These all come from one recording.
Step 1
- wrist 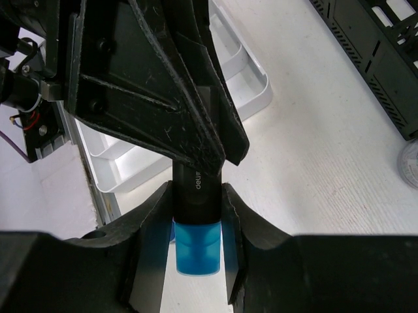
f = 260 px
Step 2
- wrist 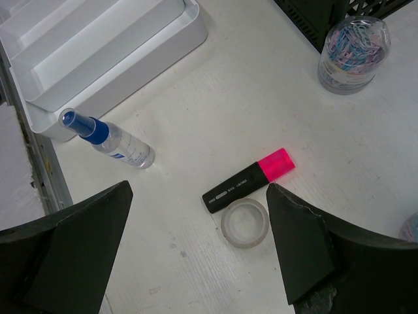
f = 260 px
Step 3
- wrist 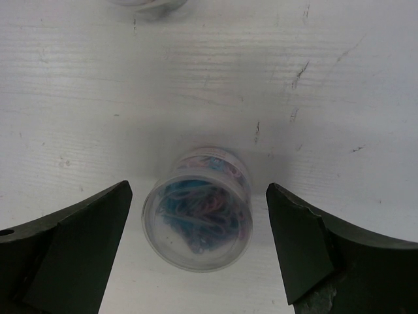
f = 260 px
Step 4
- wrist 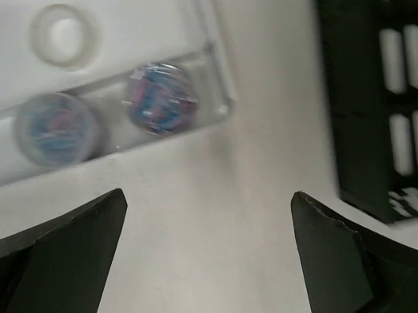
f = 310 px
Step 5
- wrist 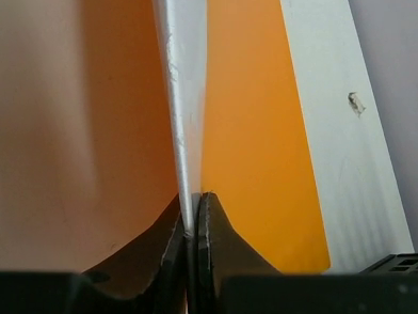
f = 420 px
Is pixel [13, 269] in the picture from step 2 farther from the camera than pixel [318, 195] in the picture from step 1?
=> Nope.
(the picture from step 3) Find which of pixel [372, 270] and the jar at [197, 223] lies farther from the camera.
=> The jar at [197, 223].
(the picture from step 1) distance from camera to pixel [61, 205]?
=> 43.3 centimetres.
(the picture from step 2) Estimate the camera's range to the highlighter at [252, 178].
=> 27.4 centimetres.
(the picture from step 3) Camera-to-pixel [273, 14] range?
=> 14.8 centimetres.
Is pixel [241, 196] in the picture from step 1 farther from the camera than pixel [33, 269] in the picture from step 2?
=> Yep.
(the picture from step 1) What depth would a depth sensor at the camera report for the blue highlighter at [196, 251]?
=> 13.8 centimetres.
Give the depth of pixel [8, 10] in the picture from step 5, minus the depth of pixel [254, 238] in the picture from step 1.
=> 11.1 centimetres.
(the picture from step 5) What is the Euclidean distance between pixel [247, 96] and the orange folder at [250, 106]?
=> 0.7 centimetres.
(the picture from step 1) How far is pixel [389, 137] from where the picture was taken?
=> 27.4 centimetres.
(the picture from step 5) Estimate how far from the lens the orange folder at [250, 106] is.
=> 29.1 centimetres.
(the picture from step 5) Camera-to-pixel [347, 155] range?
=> 38.3 centimetres.
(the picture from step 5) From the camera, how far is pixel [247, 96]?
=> 28.9 centimetres.
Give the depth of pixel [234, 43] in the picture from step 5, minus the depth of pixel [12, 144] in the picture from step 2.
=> -10.2 centimetres.
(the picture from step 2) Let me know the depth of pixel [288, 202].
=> 11.3 centimetres.
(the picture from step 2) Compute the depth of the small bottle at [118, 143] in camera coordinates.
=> 25.5 centimetres.
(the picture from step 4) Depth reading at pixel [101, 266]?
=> 12.3 centimetres.
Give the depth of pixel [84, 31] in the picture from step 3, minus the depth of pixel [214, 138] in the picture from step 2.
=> -14.7 centimetres.
